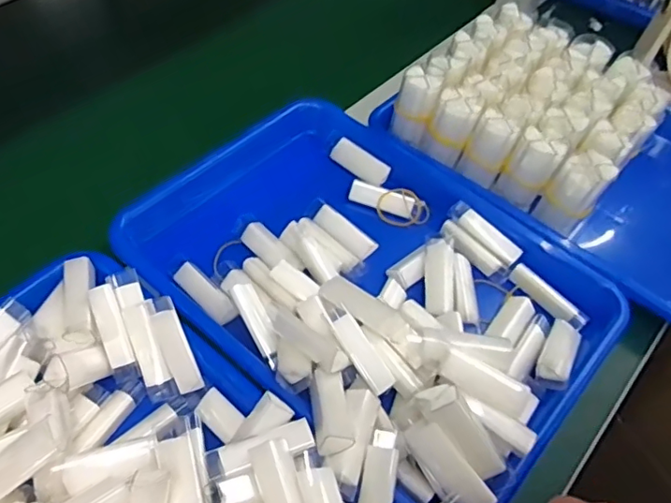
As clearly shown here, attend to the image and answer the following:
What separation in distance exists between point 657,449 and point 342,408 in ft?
1.623

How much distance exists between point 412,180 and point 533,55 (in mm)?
169

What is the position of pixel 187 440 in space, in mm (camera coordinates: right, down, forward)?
(-90, 114, 316)

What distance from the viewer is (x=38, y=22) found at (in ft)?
4.902

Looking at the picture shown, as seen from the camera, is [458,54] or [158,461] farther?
[458,54]

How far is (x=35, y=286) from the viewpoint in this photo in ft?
1.186

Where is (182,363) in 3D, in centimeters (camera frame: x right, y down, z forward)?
(-10.1, 7.4, 34.6)

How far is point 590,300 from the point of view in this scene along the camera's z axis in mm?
444

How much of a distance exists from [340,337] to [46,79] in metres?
1.486

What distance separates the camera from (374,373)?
0.354 metres

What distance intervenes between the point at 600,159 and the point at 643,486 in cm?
44.9

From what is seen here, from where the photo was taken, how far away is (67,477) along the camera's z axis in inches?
11.12

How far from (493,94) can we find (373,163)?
11.3cm

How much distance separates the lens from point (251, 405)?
34.0 centimetres

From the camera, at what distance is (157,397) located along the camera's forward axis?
1.133 ft

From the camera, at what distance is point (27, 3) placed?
1.464 m

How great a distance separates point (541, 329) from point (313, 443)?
0.202m

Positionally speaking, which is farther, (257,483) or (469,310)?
(469,310)

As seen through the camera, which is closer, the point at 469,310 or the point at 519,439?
the point at 519,439

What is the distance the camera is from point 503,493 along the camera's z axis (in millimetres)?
330

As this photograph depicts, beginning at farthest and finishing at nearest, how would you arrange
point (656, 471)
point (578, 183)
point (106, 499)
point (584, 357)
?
1. point (656, 471)
2. point (578, 183)
3. point (584, 357)
4. point (106, 499)

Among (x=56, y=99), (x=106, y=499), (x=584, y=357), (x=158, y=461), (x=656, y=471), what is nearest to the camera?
(x=106, y=499)

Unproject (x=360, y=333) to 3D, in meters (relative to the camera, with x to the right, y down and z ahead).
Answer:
(0.015, 0.055, 0.361)
